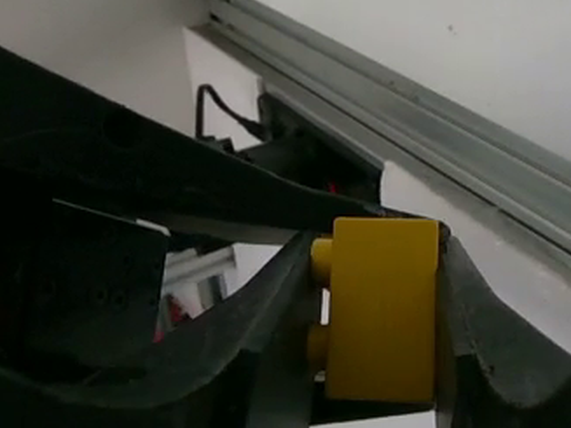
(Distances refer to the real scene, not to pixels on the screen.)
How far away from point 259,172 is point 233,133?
62.4 centimetres

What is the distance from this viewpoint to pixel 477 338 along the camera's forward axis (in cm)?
8.7

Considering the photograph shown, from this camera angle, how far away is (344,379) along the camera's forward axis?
0.406 feet

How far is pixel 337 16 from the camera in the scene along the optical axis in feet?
1.633

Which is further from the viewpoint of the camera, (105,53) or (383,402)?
(105,53)

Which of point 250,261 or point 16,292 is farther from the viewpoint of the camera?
point 250,261

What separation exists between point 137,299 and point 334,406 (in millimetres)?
71

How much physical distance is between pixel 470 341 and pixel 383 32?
0.391 metres

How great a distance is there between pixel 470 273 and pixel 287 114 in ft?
1.683

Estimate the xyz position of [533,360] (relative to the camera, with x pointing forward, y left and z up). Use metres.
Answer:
(0.077, -0.029, -0.017)

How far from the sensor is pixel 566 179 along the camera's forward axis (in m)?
0.343

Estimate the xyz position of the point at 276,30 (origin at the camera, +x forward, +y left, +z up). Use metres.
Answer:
(0.615, 0.007, 0.165)

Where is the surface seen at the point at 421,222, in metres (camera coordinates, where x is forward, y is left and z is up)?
(0.126, -0.025, -0.002)

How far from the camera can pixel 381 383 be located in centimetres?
12.2

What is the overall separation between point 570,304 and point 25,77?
0.315m

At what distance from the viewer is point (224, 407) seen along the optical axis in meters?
0.070

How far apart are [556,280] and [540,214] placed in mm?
38

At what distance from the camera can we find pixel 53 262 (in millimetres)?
164

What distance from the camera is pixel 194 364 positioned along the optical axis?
8.2 centimetres

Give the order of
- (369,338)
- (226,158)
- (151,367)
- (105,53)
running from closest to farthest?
1. (151,367)
2. (369,338)
3. (226,158)
4. (105,53)

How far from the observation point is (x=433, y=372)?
12.1cm

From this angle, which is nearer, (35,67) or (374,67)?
(35,67)

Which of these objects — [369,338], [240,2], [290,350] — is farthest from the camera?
[240,2]
